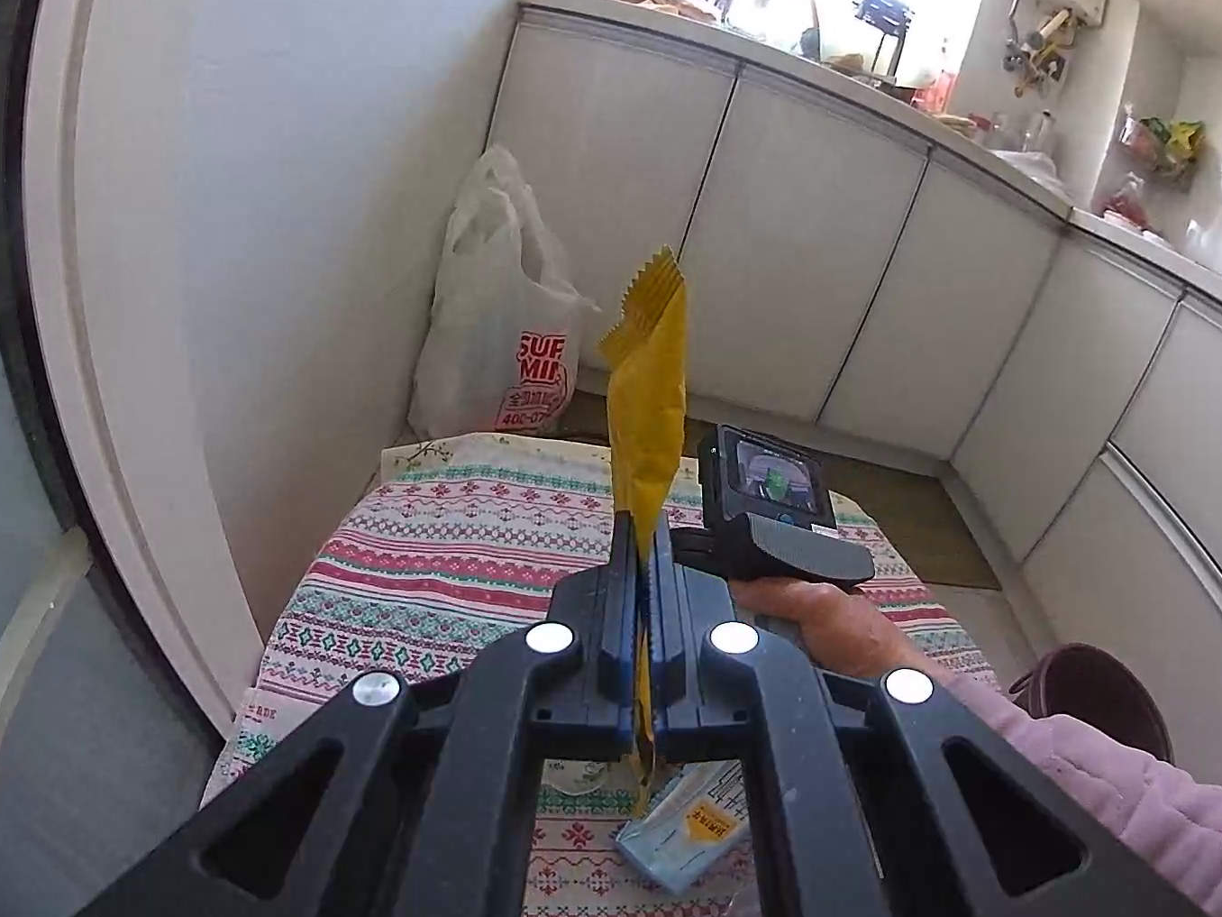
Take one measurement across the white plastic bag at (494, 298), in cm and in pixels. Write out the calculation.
True size ~ 24.7 cm
Opposite edges: (435, 285), (582, 317)
Apparent size = sqrt((582 - 435)**2 + (317 - 285)**2) = 150 px
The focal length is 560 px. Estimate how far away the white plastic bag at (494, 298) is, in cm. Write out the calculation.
Depth = focal length * true size / apparent size = 560 * 24.7 / 150 = 92.2 cm
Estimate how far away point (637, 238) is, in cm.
100.0
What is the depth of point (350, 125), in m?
0.443
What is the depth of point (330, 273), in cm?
50.6
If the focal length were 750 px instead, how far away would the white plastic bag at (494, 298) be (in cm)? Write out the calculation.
Depth = focal length * true size / apparent size = 750 * 24.7 / 150 = 123.5 cm
